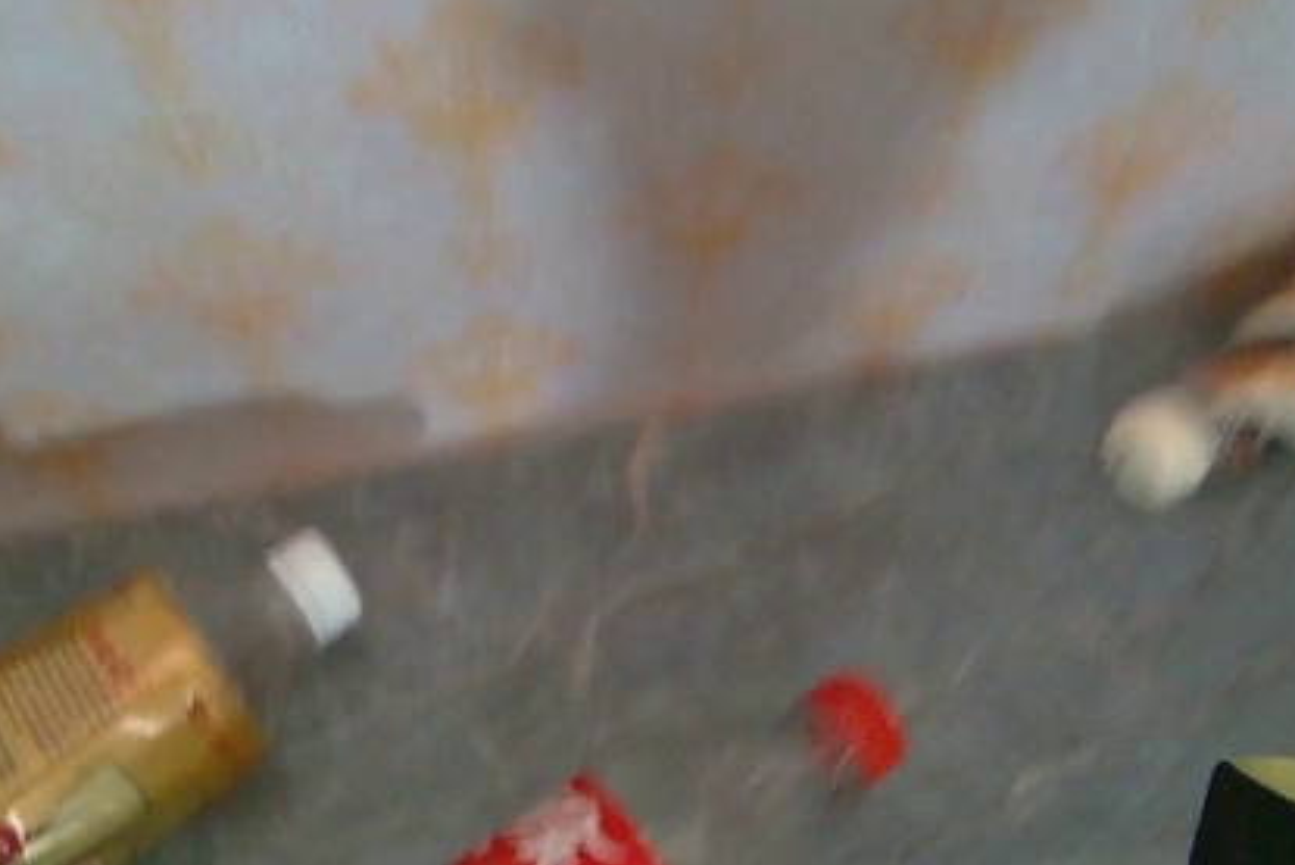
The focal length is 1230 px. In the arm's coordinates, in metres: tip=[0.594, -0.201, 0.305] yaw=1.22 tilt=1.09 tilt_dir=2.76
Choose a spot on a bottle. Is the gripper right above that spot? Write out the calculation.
Bottle: at (98, 732)
Where the gripper would land: below the image
Offset right in the image ~ -0.116 m
Offset up in the image ~ 0.083 m
Image right, in the arm's axes = (cos(yaw), sin(yaw)) = (cos(1.22), sin(1.22)) = (0.344, 0.939)
Image up, in the arm's axes = (-sin(yaw), cos(yaw)) = (-0.939, 0.344)
Move = offset right * image right + offset up * image up = -0.116 * (0.344, 0.939) + 0.083 * (-0.939, 0.344) = (-0.118, -0.080) m
Target = tip + move = (0.594, -0.201) + (-0.118, -0.080) = (0.476, -0.281) m
Distance to move = sqrt((-0.118)**2 + (-0.080)**2) = 0.143 m
Lined up (within 0.02 m)? 0.143 >= 0.02, so no
